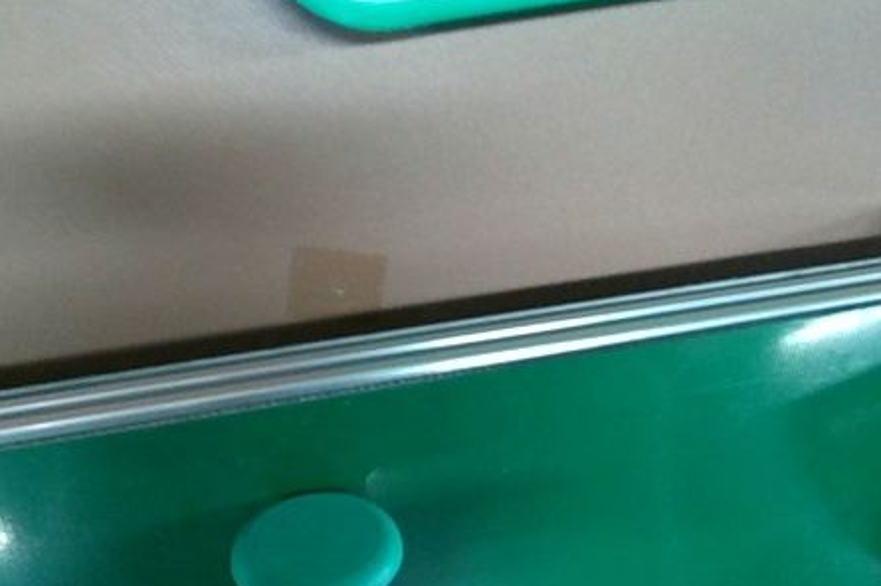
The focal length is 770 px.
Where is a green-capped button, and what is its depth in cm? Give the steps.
Pixel: (313, 553)
Edge pixels: (232, 556), (400, 556)
Span in the image = 400 − 232 = 168 px
Physical span ≈ 3.8 cm
Depth = focal length × physical span ÷ span in the image = 770 × 3.8 ÷ 168 = 17.4 cm
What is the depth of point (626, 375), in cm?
18.9
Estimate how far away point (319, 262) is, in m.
0.238
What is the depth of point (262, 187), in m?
0.226
